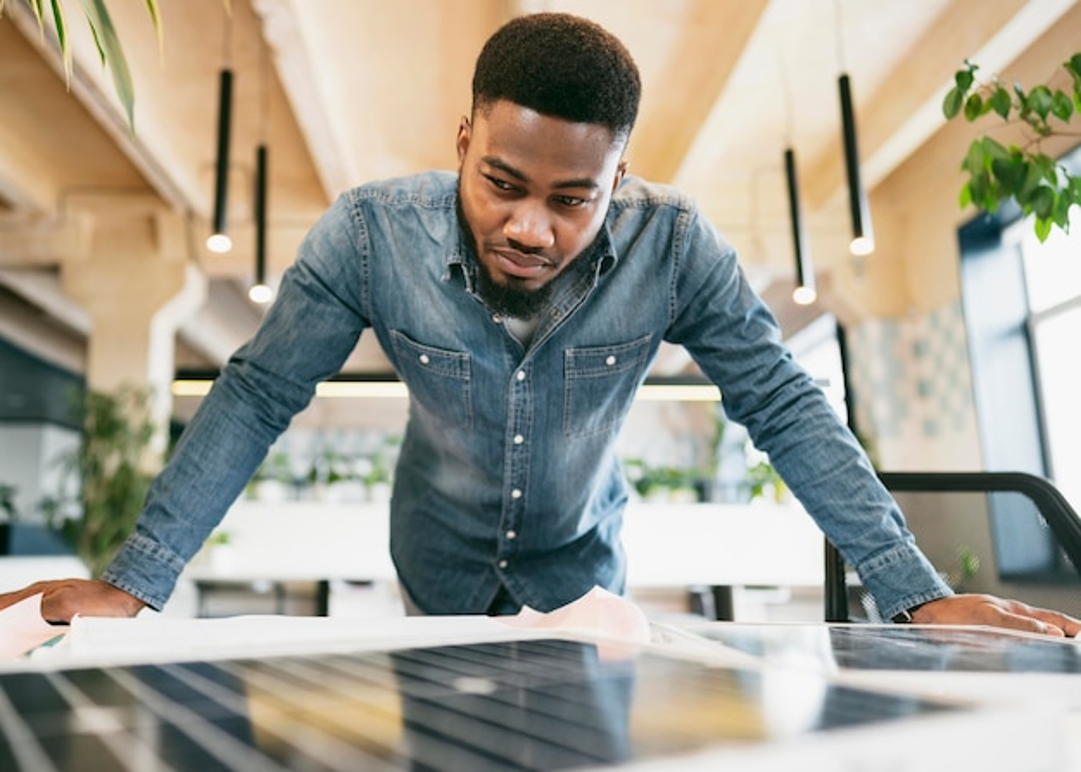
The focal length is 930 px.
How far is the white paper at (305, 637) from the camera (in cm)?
60.1
